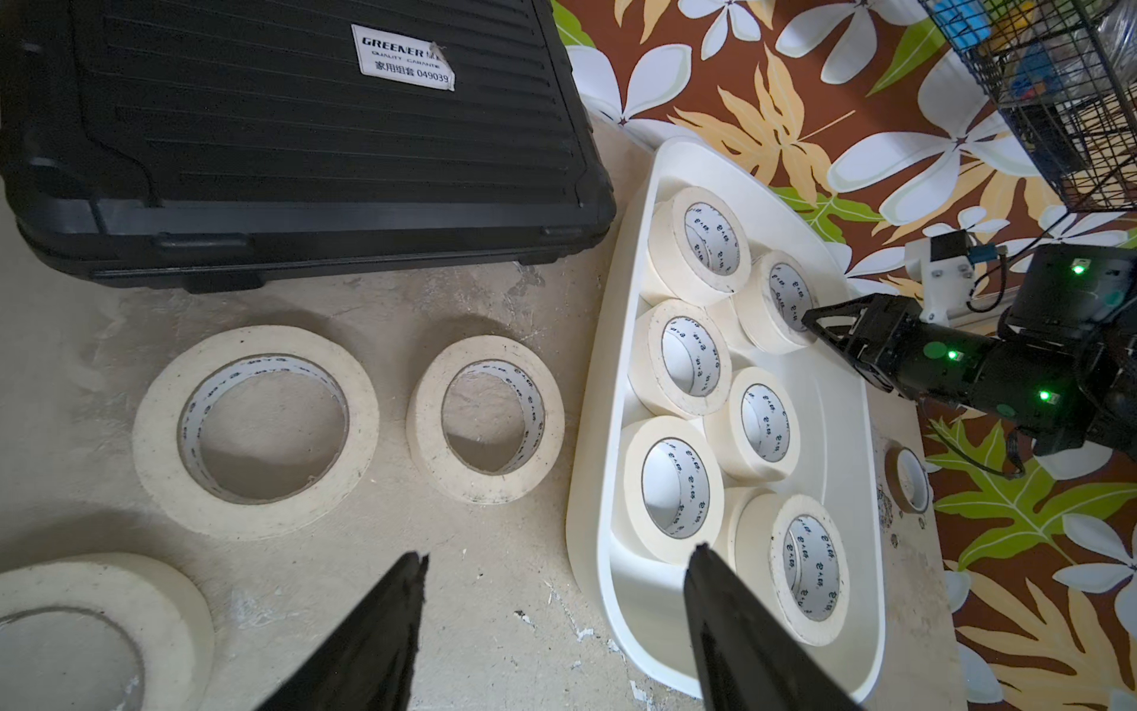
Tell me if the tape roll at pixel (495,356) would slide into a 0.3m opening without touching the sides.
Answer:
Yes.
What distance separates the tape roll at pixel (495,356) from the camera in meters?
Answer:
0.306
